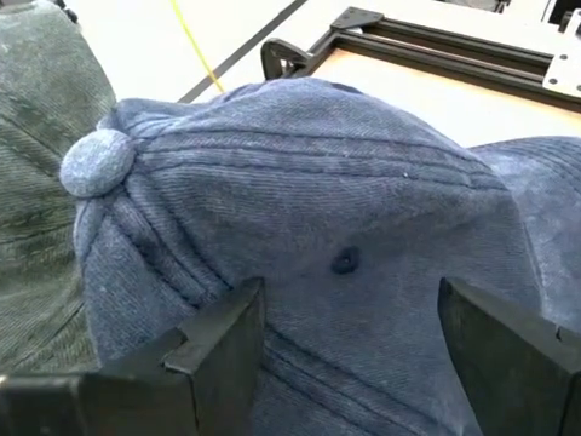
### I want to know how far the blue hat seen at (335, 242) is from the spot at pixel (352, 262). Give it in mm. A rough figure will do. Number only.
10

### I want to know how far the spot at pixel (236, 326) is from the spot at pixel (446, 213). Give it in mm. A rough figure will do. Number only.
71

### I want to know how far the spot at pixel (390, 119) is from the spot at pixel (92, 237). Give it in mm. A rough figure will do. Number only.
86

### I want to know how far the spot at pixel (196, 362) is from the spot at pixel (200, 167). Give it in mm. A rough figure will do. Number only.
50

